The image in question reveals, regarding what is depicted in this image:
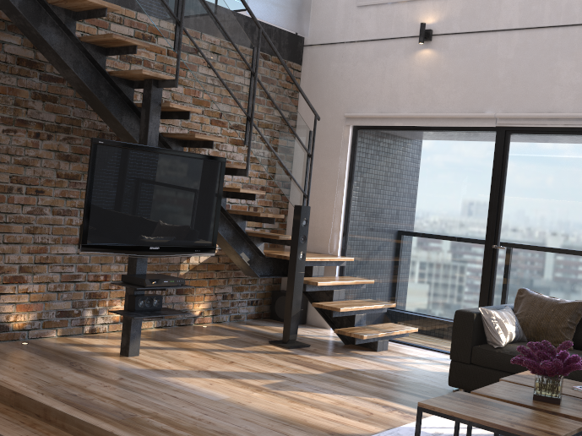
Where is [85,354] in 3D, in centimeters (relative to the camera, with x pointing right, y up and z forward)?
(-147, -98, 540)

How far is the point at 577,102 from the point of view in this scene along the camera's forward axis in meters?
5.97

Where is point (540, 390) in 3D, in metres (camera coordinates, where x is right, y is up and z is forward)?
(1.24, -0.86, 3.66)

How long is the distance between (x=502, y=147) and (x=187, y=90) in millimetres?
2801

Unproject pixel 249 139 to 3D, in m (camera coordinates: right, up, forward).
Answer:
(-0.32, 0.61, 5.90)

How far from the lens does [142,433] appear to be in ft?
12.4

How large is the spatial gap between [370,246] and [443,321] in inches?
41.3

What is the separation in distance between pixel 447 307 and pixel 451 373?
1.52 metres

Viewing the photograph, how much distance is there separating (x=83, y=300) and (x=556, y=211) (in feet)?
12.9

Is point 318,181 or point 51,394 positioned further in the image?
point 318,181

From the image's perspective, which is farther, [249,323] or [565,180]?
[249,323]

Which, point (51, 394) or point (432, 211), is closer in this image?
point (51, 394)

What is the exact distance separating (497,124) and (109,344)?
369 centimetres

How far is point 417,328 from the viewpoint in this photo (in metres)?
6.89

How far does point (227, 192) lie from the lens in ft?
21.0

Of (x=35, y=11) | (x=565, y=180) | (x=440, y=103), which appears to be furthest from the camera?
(x=440, y=103)

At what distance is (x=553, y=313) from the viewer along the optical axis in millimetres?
5338

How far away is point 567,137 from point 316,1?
3.05m

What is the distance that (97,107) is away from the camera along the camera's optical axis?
550cm

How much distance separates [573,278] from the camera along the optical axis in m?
6.00

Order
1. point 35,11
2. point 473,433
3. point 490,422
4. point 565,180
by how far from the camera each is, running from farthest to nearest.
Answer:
1. point 565,180
2. point 35,11
3. point 473,433
4. point 490,422

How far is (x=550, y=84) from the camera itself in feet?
20.1

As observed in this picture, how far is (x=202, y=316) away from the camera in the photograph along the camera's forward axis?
707 centimetres
